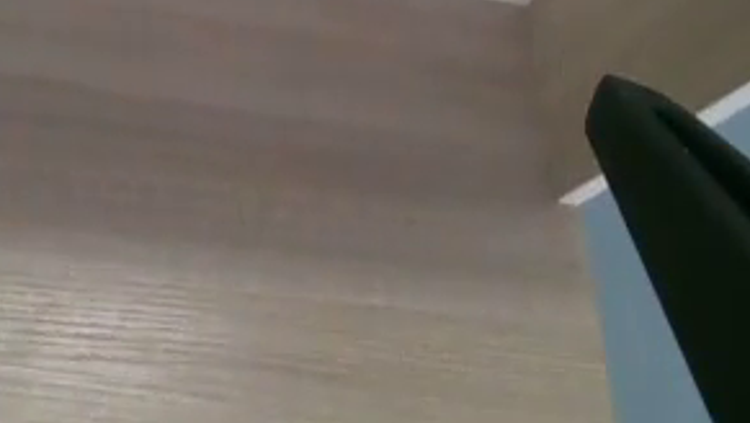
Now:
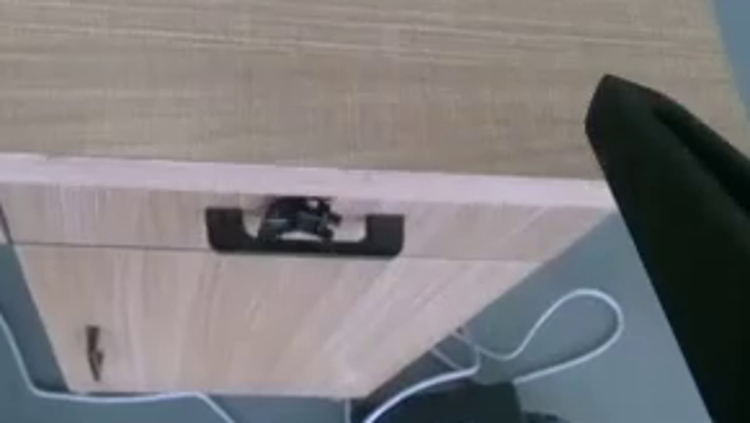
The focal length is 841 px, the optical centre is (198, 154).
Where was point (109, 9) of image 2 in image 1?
out of view
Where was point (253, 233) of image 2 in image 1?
out of view
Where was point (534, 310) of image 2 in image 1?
out of view
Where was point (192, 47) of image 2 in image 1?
out of view
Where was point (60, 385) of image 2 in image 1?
out of view
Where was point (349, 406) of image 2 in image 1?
out of view
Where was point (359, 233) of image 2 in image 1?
out of view
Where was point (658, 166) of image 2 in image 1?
on the gripper
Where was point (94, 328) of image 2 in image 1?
out of view
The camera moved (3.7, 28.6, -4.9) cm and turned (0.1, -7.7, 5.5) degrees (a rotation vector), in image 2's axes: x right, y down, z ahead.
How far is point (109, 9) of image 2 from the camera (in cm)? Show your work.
Match in image 1: out of view, so can't triangulate
Depth by eye ≈ 38.6 cm
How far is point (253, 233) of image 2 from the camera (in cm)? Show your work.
Match in image 1: out of view, so can't triangulate
Depth by eye ≈ 43.0 cm
